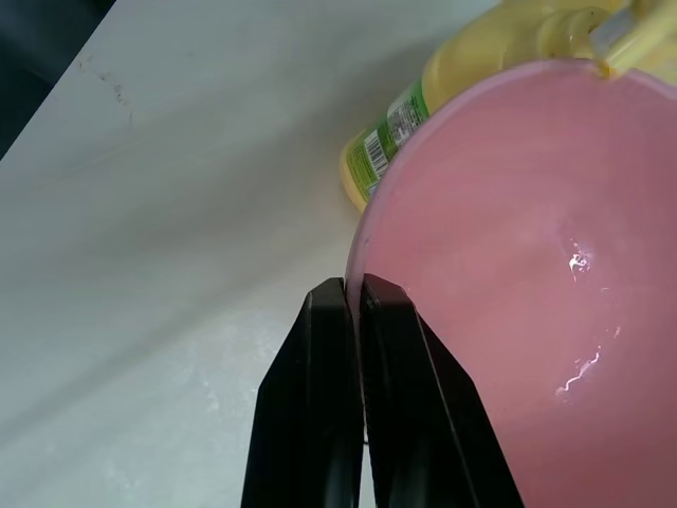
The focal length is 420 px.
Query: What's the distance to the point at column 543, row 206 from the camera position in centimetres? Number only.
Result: 13.8
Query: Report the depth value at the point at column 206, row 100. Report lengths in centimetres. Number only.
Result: 26.5
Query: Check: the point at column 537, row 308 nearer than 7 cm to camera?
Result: No.
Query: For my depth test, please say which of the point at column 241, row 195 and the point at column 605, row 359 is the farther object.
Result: point at column 241, row 195
